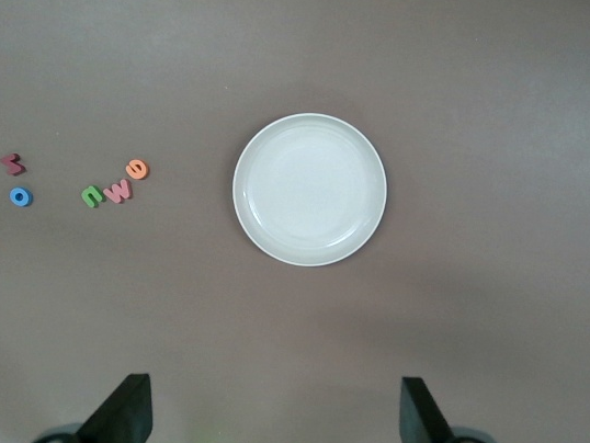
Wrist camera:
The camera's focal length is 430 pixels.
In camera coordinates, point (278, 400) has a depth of 64.2 centimetres.
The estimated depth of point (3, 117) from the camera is 56.8 centimetres.
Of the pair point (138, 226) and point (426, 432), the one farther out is point (138, 226).
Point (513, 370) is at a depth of 61.6 centimetres.
